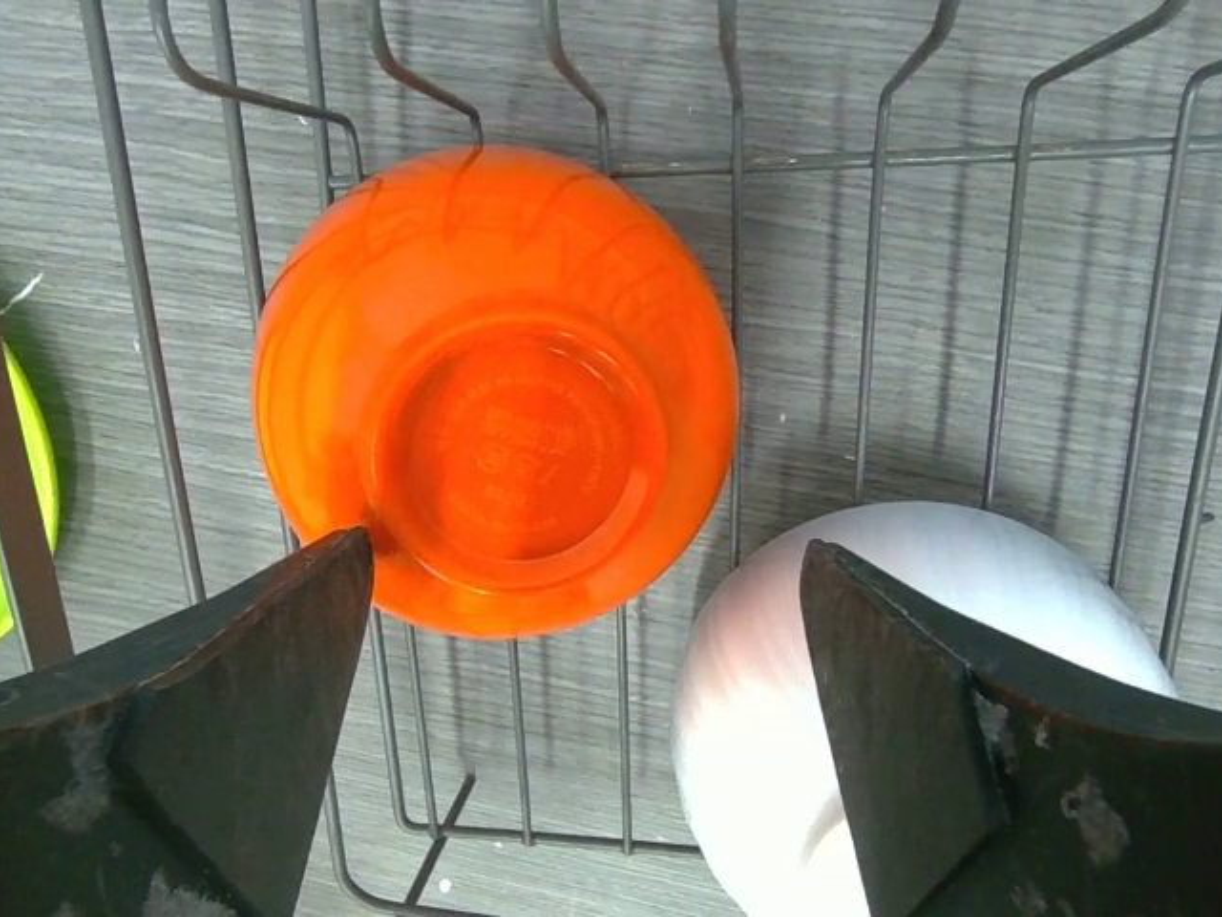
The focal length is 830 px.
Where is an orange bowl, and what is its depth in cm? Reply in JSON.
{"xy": [499, 371], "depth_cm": 14.3}
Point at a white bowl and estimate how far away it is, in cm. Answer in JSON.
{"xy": [757, 782], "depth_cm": 17.3}
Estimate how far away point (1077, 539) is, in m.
0.220
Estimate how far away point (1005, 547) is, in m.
0.175
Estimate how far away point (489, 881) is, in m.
0.288
